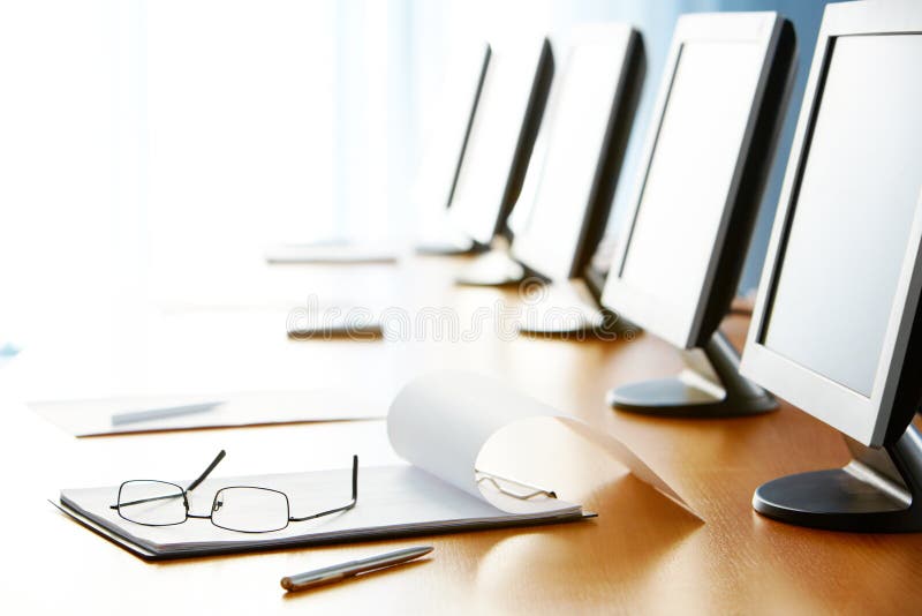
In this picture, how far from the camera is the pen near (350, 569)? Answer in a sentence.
From the viewpoint of this photo, the pen near (350, 569) is 1.12 m away.
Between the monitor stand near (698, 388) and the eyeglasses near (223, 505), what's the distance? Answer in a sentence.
As the crow flies, the monitor stand near (698, 388) to the eyeglasses near (223, 505) is 0.52 m.
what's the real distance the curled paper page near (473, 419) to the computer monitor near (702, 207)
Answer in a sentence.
The distance of the curled paper page near (473, 419) from the computer monitor near (702, 207) is about 0.33 m.
